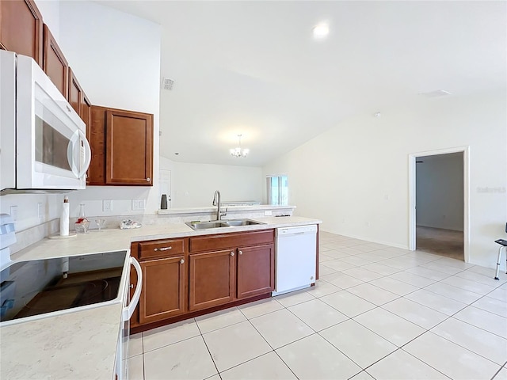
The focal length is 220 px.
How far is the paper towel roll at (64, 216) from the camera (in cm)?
188.2
